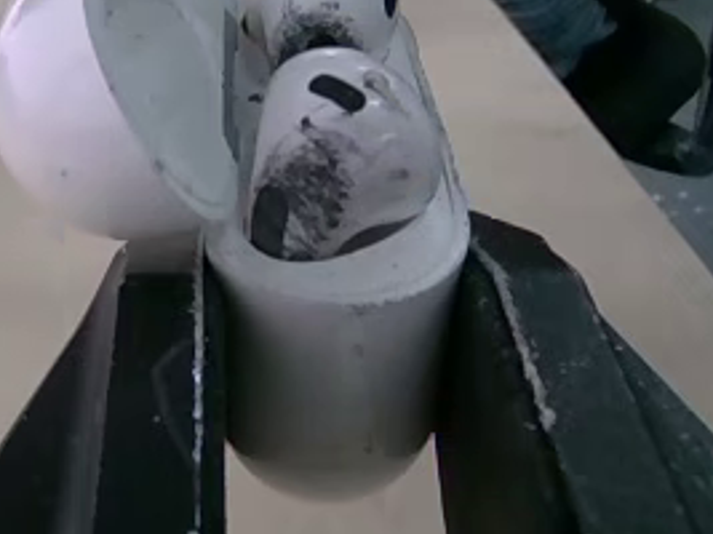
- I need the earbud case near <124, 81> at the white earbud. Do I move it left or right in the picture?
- right
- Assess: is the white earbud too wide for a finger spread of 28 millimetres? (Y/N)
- N
